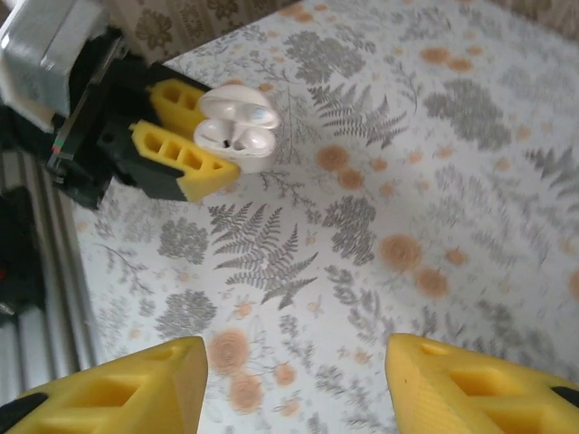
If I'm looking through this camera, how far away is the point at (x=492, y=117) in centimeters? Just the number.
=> 43.5
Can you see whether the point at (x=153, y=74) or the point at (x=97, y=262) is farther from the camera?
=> point at (x=97, y=262)
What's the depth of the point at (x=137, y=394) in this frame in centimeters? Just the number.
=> 6.3
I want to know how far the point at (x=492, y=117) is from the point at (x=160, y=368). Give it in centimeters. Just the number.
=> 48.2
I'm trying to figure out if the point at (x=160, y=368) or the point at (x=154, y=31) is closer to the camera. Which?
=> point at (x=160, y=368)
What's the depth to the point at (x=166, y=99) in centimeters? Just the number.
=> 21.2
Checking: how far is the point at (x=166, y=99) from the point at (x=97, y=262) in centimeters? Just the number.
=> 27.7
